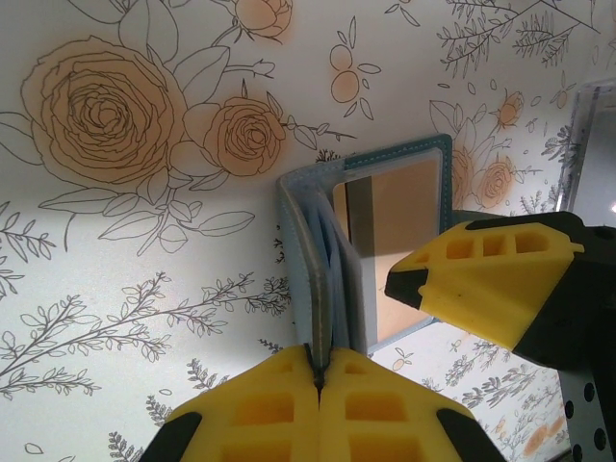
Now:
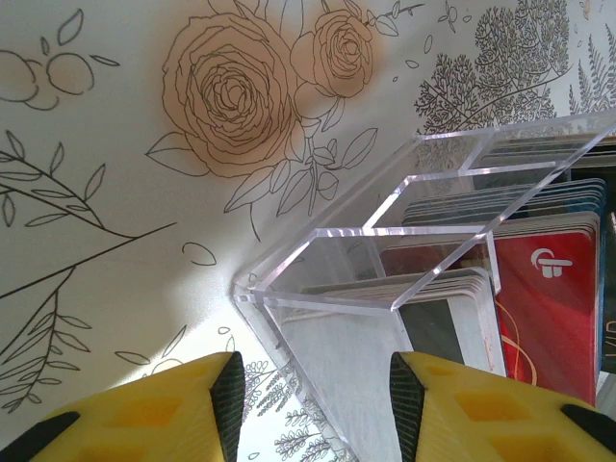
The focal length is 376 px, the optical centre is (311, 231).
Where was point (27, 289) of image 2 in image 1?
[571, 18]
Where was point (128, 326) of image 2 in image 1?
[570, 63]
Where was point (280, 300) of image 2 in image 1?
out of view
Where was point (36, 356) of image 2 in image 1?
[556, 47]
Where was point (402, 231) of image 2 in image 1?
out of view
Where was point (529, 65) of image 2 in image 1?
out of view
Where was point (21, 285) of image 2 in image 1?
[571, 15]
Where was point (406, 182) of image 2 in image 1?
out of view
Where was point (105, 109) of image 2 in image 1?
out of view
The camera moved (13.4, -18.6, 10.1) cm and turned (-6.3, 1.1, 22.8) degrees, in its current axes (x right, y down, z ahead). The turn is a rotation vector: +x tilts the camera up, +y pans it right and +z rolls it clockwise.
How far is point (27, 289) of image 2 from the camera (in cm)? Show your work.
In image 1: (571, 18)
Lens distortion: small
Without the rotation = (571, 18) rotated by (6.3, -1.1, -22.8) degrees = (464, -129)
Shift in x = 464 - 27 = 437 px
Pixels from centre = 464 - 311 = 153 px
Depth = (focal length * move right - pixels from centre * move ahead) / shift = (376 * 13.4 - 153 * 10.1) / 437 = (5038.4 - 1545.3) / 437 = 3493.1 / 437 = 8.0 cm
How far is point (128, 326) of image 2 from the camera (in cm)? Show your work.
In image 1: (570, 63)
Lens distortion: small
Without the rotation = (570, 63) rotated by (6.3, -1.1, -22.8) degrees = (480, -80)
Shift in y = -80 - 326 = -406 px
Pixels from centre = -80 - 231 = -311 px
Depth = (focal length * move down - pixels from centre * move ahead) / shift = (376 * (-18.6) - (-311) * 10.1) / (-406) = (-6993.6 - (-3141.1)) / (-406) = -3852.5 / (-406) = 9.5 cm
